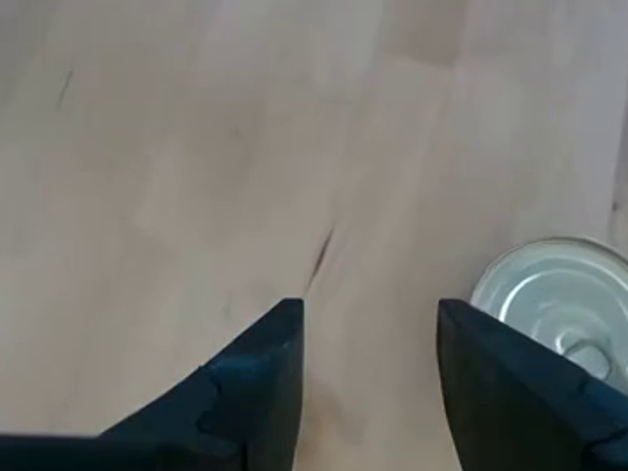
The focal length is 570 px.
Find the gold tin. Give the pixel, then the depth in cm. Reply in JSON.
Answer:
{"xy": [579, 317], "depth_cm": 23.8}

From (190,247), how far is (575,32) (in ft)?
0.80

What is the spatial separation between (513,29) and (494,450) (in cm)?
29.8

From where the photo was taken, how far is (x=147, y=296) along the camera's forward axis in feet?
0.92

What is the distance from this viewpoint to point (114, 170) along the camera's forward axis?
299mm

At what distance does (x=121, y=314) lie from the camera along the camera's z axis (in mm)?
278

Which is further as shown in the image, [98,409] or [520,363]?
[98,409]

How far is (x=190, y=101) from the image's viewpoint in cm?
31.0

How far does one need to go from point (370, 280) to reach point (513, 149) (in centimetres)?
10.4

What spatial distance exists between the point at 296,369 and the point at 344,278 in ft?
0.64

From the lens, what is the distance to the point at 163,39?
1.050 feet

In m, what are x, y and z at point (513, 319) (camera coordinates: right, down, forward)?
(0.082, 0.034, 0.238)

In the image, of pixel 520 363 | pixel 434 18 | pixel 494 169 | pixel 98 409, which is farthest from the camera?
pixel 434 18

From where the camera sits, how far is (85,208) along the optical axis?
0.29 meters

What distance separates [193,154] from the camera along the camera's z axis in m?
0.30

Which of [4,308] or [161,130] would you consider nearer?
[4,308]

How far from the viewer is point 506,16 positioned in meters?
0.33

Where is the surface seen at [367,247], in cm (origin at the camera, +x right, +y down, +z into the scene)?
(2.6, 0.6, 28.8)
